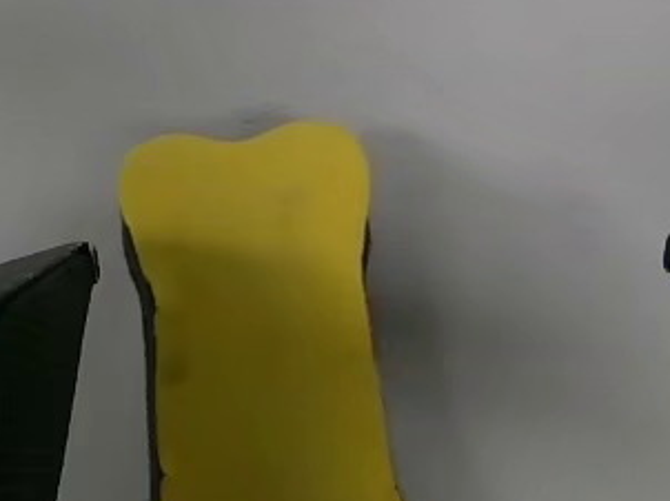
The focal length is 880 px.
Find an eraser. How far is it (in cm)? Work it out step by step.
Location: (262, 393)
Edge pixels: (150, 411), (381, 380)
Apparent size = sqrt((381 - 150)^2 + (411 - 380)^2) = 233 px
Real size: about 3.1 cm
Depth = focal length * real size / apparent size = 880 * 3.1 / 233 = 11.7 cm
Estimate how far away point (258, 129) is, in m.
0.152
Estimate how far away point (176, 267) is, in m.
0.122
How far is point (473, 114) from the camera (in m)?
0.153
